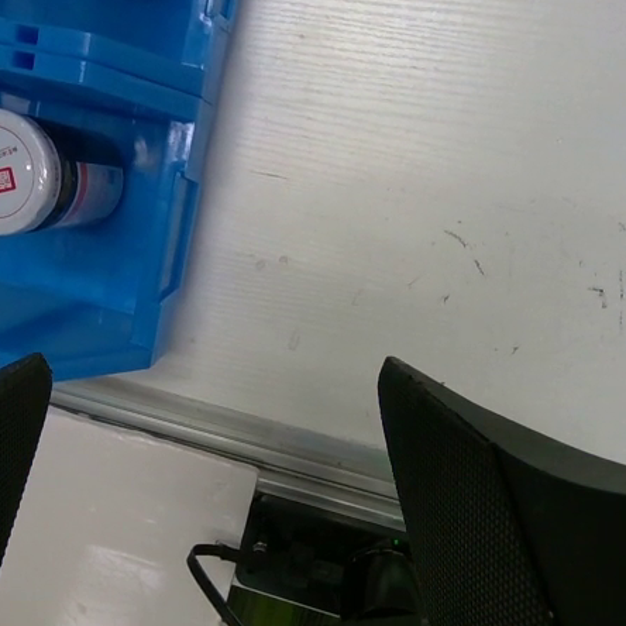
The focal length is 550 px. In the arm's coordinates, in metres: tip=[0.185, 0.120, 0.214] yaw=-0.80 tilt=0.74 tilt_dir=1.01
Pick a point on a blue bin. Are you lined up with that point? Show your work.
Blue bin: at (83, 296)
Going straight down, the gripper lands at: (294, 276)
Offset right in the picture ≈ -0.140 m
Offset up in the picture ≈ -0.018 m
Picture right, in the arm's axes = (cos(yaw), sin(yaw)) = (cos(-0.80), sin(-0.80)) = (0.697, -0.717)
Picture up, in the arm's axes = (-sin(yaw), cos(yaw)) = (0.717, 0.697)
Move = offset right · picture right + offset up · picture up = -0.140 · (0.697, -0.717) + (-0.018) · (0.717, 0.697) = (-0.110, 0.088) m
Target = tip + move = (0.185, 0.120) + (-0.110, 0.088) = (0.075, 0.208) m
Length of the move = √((-0.110)² + 0.088²) = 0.141 m
Lined up (within 0.02 m)? 0.141 ≥ 0.02, so no
